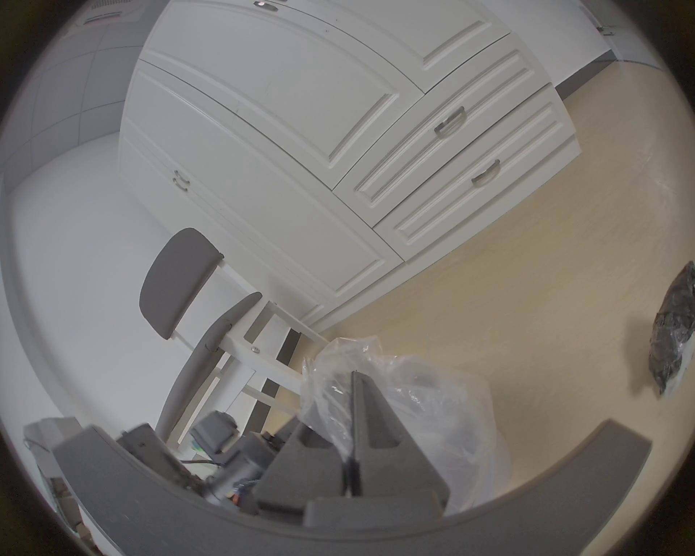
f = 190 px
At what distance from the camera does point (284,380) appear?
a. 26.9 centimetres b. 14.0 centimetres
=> a
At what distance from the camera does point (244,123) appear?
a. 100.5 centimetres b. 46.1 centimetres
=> b
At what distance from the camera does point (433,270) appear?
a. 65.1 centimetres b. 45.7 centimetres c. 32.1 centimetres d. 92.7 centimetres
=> a
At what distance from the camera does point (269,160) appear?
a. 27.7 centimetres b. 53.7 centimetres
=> b
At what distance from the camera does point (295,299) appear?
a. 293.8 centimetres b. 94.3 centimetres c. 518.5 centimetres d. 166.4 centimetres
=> b
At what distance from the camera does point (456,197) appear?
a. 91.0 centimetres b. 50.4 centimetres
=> b
